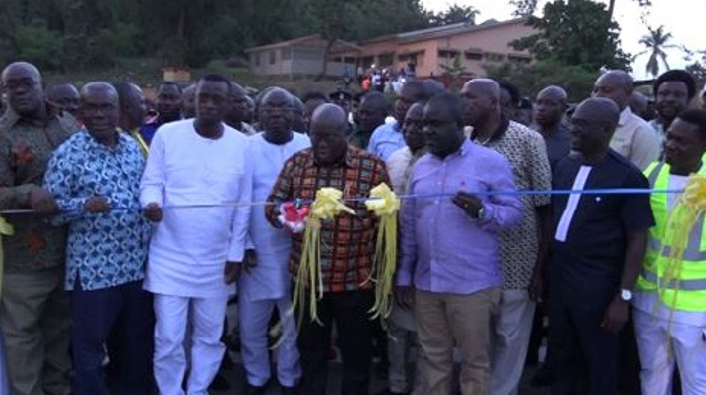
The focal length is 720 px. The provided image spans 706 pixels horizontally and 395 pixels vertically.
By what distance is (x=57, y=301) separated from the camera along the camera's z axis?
4502 mm

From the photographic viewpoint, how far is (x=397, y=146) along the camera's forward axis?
5.40m

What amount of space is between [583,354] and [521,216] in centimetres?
89

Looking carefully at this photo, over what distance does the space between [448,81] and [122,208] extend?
86.0 ft

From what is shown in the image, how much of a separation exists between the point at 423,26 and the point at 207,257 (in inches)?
2334

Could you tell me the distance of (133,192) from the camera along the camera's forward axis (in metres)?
4.23

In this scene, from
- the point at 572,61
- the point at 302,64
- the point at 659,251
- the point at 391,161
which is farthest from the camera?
the point at 302,64

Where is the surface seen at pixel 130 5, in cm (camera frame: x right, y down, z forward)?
(-1345, -1161, 4382)

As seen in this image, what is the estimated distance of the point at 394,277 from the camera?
4194mm

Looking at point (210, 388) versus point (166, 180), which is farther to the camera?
point (210, 388)

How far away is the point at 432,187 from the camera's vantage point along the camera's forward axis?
3924mm

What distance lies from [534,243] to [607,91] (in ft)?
4.65

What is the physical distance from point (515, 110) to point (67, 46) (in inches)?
1818

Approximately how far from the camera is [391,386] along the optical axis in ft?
16.0

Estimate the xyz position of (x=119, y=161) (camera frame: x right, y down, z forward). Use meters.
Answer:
(-1.37, -0.21, 4.23)

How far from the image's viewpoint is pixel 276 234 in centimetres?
463

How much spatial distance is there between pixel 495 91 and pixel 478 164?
615 mm

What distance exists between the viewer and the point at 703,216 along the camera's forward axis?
3.57 meters

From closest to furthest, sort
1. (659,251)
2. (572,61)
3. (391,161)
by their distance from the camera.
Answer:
(659,251)
(391,161)
(572,61)

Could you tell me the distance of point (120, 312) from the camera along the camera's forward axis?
4462 millimetres

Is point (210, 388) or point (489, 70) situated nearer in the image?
point (210, 388)

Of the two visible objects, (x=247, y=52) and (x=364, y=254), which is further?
(x=247, y=52)

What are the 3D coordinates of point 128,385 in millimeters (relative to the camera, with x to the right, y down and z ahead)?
(-1453, 1217, 4661)
